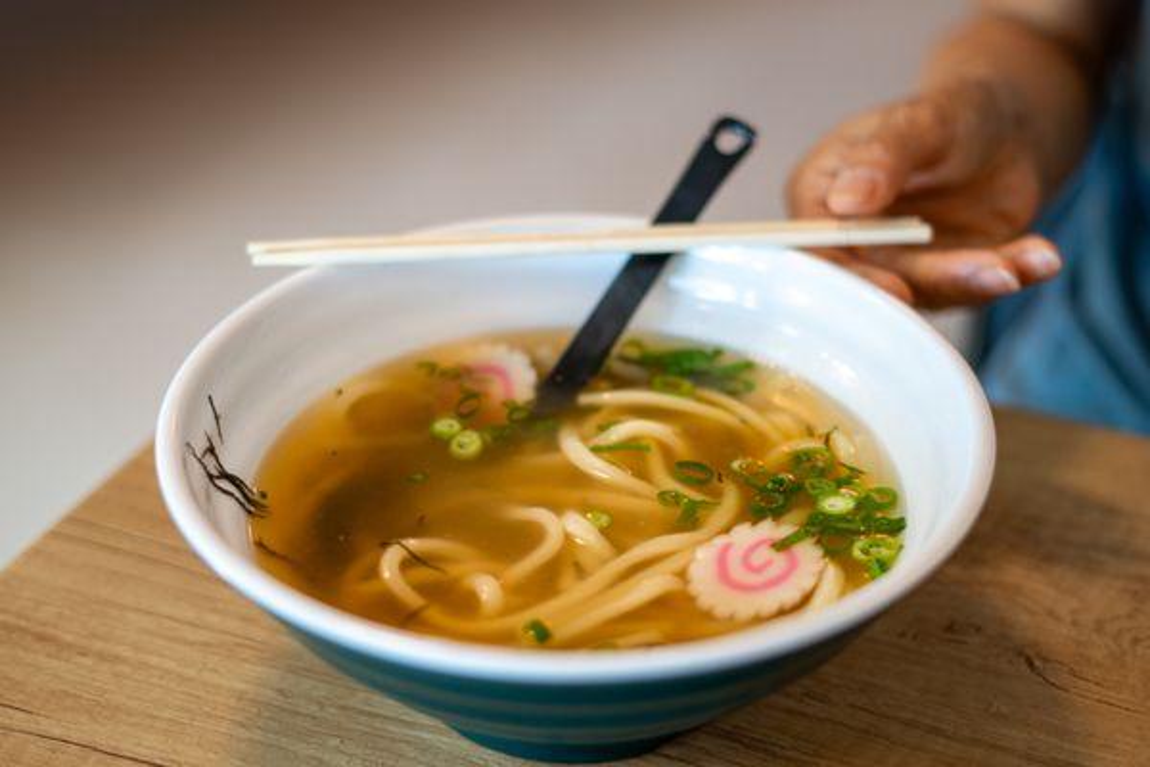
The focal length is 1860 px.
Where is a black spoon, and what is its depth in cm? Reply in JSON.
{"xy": [643, 267], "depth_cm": 52.5}
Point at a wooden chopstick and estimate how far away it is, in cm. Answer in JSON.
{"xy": [587, 242], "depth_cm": 50.5}
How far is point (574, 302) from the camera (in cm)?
53.7
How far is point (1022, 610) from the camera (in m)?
0.49
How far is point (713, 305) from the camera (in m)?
0.53
